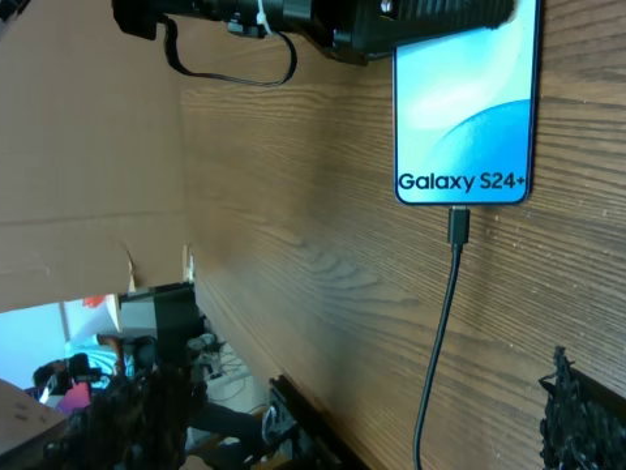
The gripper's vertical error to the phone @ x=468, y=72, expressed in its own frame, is 0.054 meters up.
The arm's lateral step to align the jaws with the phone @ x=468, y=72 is 0.053 meters to the right.
